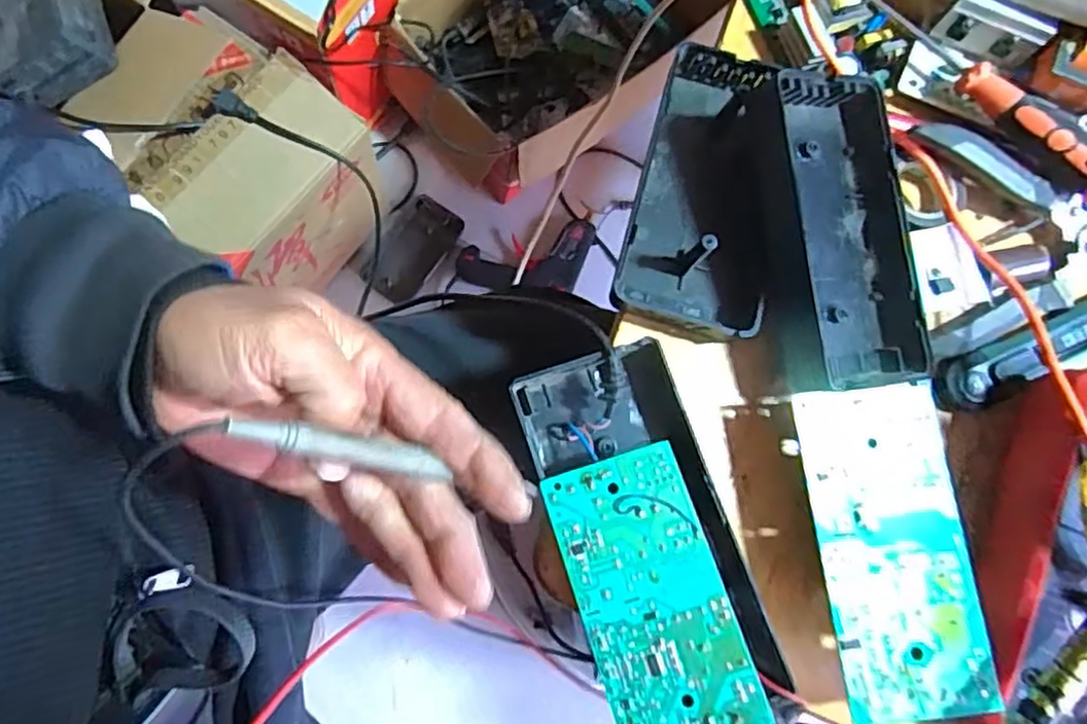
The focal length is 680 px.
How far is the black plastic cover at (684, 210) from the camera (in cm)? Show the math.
Edges: (748, 61), (678, 331)
Actual span ~ 16.7 cm
Span in the image = sqrt((748 - 678)**2 + (331 - 61)**2) = 279 px
Distance from the camera = focal length * actual span / span in the image = 680 * 16.7 / 279 = 40.7 cm
